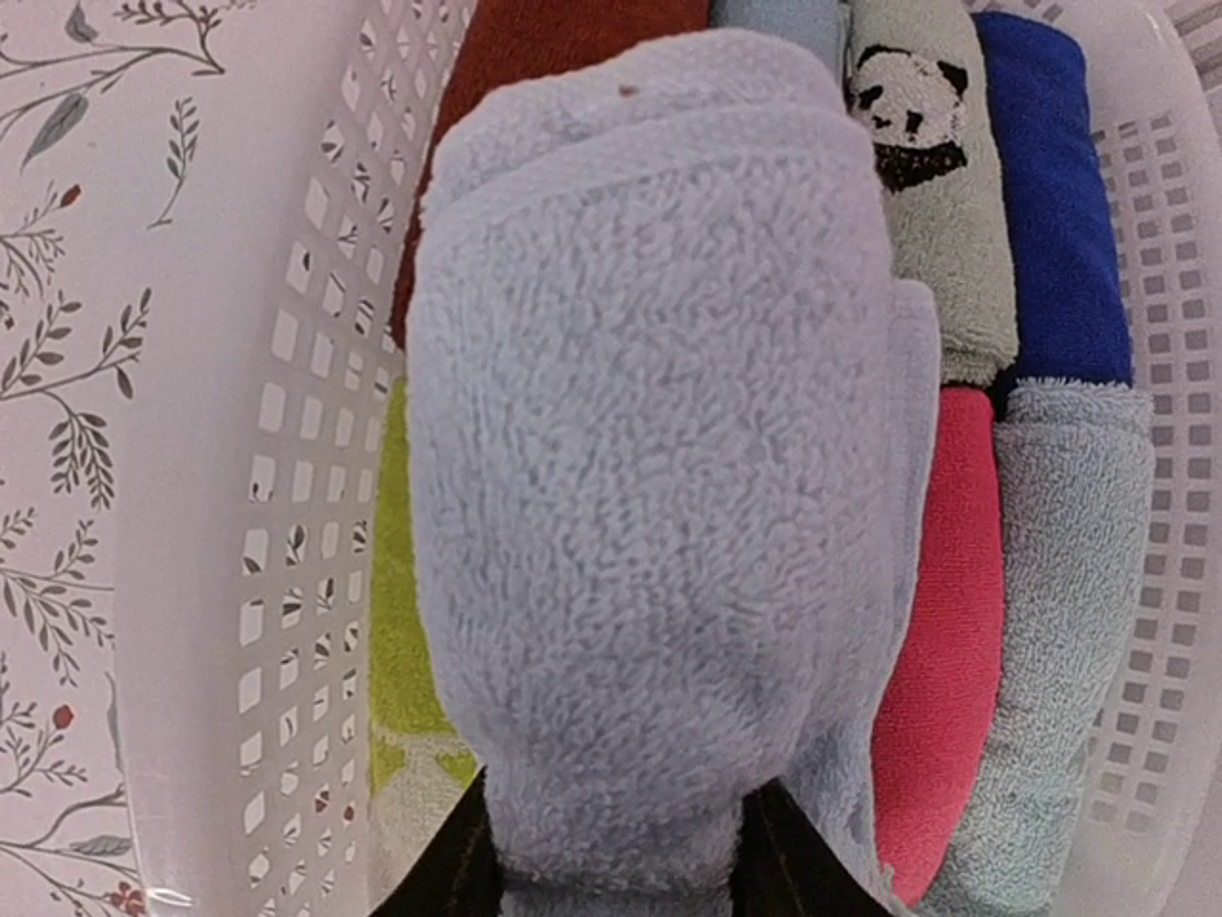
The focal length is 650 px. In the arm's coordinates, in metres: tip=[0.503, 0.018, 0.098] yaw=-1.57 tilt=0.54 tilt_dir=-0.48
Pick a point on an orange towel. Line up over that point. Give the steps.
Orange towel: pixel (520, 39)
Going straight down, the gripper lands at: (622, 787)
Error right in the image ≈ -0.012 m
Error up in the image ≈ 0.141 m
Image right, in the arm's axes = (cos(yaw), sin(yaw)) = (cos(-1.57), sin(-1.57)) = (0.001, -1.000)
Image up, in the arm's axes = (-sin(yaw), cos(yaw)) = (1.000, 0.001)
Move = error right × image right + error up × image up = -0.012 × (0.001, -1.000) + 0.141 × (1.000, 0.001) = (0.141, 0.012) m
Goal = tip + move = (0.503, 0.018) + (0.141, 0.012) = (0.644, 0.030) m
Distance to move = √(0.141² + 0.012²) = 0.142 m
Lined up before the move (within 0.02 m)? 0.142 ≥ 0.02, so no
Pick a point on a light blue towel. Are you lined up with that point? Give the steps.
Light blue towel: pixel (669, 342)
Going straight down, the gripper lands at: (622, 787)
Error right in the image ≈ -0.002 m
Error up in the image ≈ 0.062 m
Image right, in the arm's axes = (cos(yaw), sin(yaw)) = (cos(-1.57), sin(-1.57)) = (0.001, -1.000)
Image up, in the arm's axes = (-sin(yaw), cos(yaw)) = (1.000, 0.001)
Move = error right × image right + error up × image up = -0.002 × (0.001, -1.000) + 0.062 × (1.000, 0.001) = (0.062, 0.002) m
Goal = tip + move = (0.503, 0.018) + (0.062, 0.002) = (0.565, 0.020) m
Distance to move = √(0.062² + 0.002²) = 0.062 m
Lined up (within 0.02 m)? 0.062 ≥ 0.02, so no
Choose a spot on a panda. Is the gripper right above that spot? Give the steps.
Panda: pixel (905, 96)
Going straight down, the gripper lands at: (622, 787)
Error right in the image ≈ 0.093 m
Error up in the image ≈ 0.151 m
Image right, in the arm's axes = (cos(yaw), sin(yaw)) = (cos(-1.57), sin(-1.57)) = (0.001, -1.000)
Image up, in the arm's axes = (-sin(yaw), cos(yaw)) = (1.000, 0.001)
Move = error right × image right + error up × image up = 0.093 × (0.001, -1.000) + 0.151 × (1.000, 0.001) = (0.151, -0.093) m
Goal = tip + move = (0.503, 0.018) + (0.151, -0.093) = (0.654, -0.075) m
Distance to move = √(0.151² + (-0.093)²) = 0.177 m
Lined up (within 0.02 m)? 0.177 ≥ 0.02, so no
